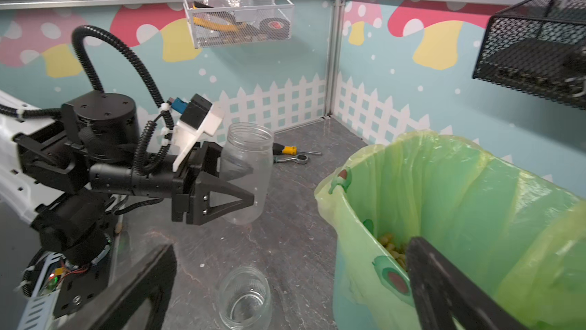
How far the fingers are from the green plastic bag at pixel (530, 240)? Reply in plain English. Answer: 30.8 cm in a straight line.
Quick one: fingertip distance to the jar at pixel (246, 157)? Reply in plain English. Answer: 21.9 cm, roughly.
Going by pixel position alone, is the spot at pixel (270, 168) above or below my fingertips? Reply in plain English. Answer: In the photo, the spot at pixel (270, 168) is above the fingertips.
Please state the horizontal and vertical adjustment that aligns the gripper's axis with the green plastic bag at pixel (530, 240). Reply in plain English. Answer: It's 26.1 cm to the right and 11.8 cm down.
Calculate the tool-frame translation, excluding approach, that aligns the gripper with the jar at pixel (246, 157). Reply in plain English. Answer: The sideways and vertical offset from the gripper's axis to the jar at pixel (246, 157) is 5.5 cm to the left and 7.8 cm down.
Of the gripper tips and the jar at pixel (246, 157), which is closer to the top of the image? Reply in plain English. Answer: The jar at pixel (246, 157) is closer to the top edge than the gripper tips.
